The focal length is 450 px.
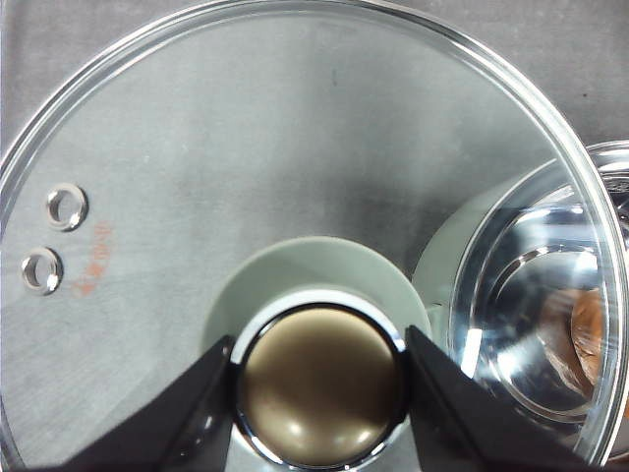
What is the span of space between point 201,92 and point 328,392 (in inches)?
15.45

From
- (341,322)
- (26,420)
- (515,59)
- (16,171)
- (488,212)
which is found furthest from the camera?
(515,59)

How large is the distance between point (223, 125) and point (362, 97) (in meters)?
0.136

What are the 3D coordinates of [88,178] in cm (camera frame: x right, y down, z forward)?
(-22.5, -5.4, 42.3)

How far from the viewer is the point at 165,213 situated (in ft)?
1.367

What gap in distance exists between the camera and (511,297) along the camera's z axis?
37.0 cm

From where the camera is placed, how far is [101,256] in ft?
1.348

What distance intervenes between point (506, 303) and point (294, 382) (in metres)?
0.308

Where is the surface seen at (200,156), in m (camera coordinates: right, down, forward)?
(-0.120, -0.075, 0.425)

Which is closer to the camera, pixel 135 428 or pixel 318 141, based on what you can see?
pixel 135 428

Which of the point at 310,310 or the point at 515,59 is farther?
the point at 515,59

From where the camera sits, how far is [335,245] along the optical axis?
0.129 meters

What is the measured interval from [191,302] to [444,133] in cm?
28.2

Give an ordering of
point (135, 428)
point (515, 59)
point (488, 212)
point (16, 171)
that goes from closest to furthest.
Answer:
1. point (135, 428)
2. point (16, 171)
3. point (488, 212)
4. point (515, 59)

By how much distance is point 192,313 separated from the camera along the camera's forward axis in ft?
1.317

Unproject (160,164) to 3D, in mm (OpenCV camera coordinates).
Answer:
(-158, -67, 424)

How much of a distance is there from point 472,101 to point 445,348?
263mm

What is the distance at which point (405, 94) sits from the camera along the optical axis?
43.0 cm

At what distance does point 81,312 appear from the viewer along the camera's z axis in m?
0.402

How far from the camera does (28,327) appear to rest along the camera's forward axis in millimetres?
400

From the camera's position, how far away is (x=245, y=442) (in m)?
0.107

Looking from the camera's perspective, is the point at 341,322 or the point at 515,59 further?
the point at 515,59

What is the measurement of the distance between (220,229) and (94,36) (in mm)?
236
